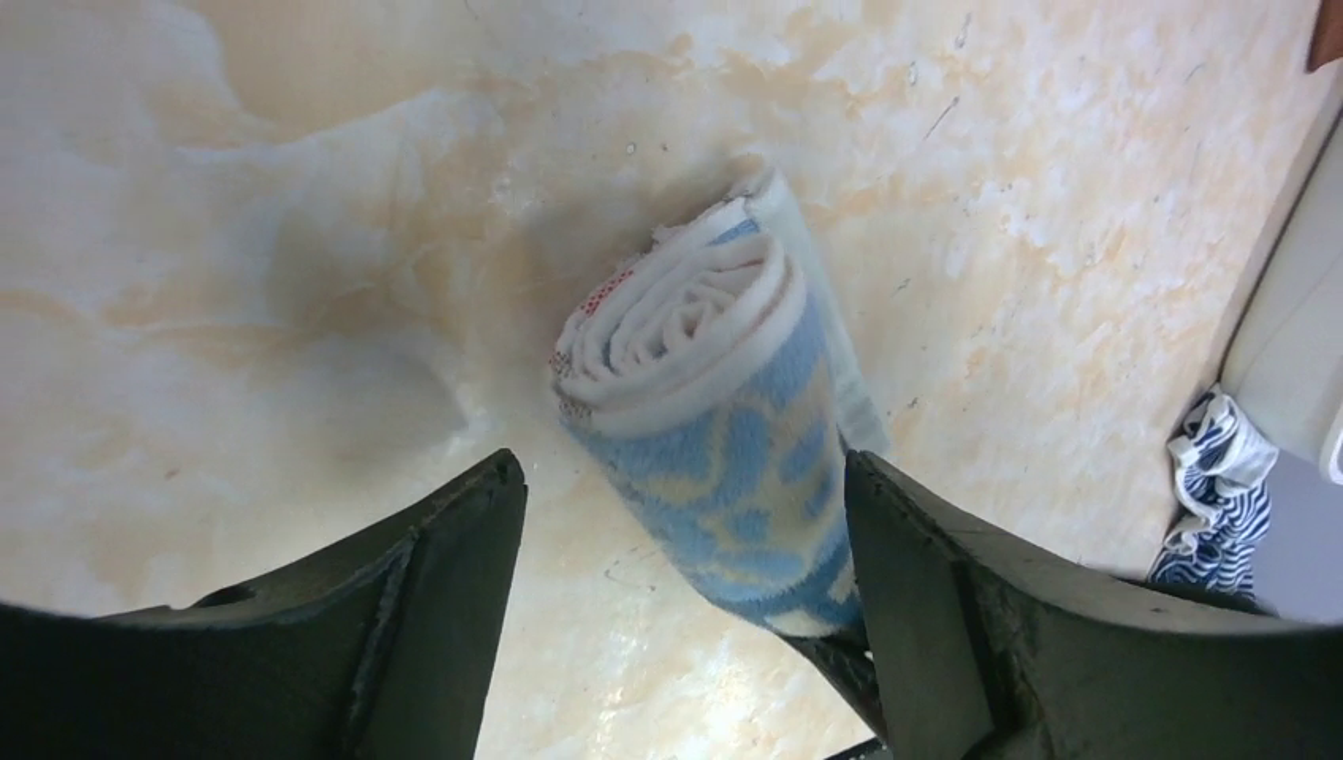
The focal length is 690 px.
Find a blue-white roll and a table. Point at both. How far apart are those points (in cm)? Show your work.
Blue-white roll: pixel (713, 396), depth ≈ 13.3 cm
Table: pixel (317, 238), depth ≈ 12.8 cm
Gap in the image plane ≈ 8.1 cm
Depth gap = 13.3 - 12.8 = 0.5 cm
Total distance = √(gap in the image plane² + depth gap²) = √(8.1² + 0.5²) = 8.1 cm
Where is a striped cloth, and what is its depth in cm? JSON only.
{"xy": [1212, 491], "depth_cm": 56.5}
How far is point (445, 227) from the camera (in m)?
0.141
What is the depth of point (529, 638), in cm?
19.3
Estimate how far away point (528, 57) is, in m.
0.139
